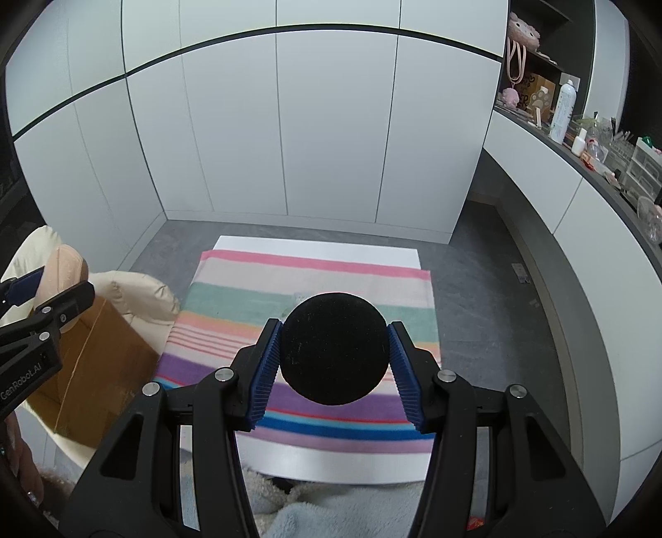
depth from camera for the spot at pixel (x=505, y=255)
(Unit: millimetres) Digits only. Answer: 1294
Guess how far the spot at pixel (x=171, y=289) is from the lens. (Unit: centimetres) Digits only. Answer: 109.2
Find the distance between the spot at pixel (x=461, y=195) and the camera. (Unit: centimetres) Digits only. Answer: 111.2
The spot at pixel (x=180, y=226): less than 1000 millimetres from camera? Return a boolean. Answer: False
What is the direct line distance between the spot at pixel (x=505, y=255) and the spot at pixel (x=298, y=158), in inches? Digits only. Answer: 51.1
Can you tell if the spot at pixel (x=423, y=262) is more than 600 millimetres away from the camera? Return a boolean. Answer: True
